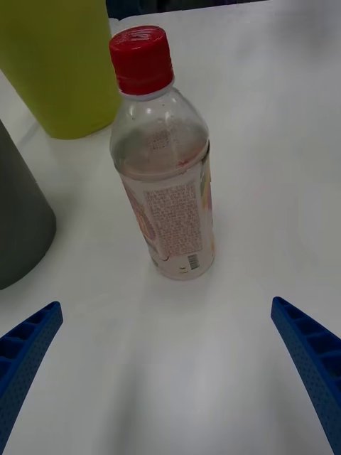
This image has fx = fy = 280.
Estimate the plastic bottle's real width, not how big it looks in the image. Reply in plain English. For the plastic bottle, the width is 0.065 m.
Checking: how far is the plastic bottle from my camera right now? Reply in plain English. From where the picture was taken, the plastic bottle is about 0.175 m away.
